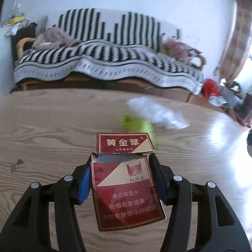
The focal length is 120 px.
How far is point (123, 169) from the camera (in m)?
0.097
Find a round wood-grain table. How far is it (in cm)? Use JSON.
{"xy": [44, 126], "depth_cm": 24.2}
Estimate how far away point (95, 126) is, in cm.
26.9
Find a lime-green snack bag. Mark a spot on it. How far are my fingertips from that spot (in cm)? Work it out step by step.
Where the fingertips would meet: at (121, 157), depth ~ 13.1 cm
Lime-green snack bag: at (139, 126), depth ~ 22.4 cm
Ahead = object depth - fingertip depth = 22.4 - 13.1 = 9.3 cm
Right of the fingertips ~ 3.3 cm
Down from the fingertips ~ -3.5 cm
Distance = sqrt(ahead**2 + right**2 + down**2) = sqrt(9.3**2 + 3.3**2 + (-3.5)**2) = 10.5 cm
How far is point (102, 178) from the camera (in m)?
0.090
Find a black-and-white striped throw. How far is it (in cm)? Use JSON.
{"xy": [106, 58], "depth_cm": 70.4}
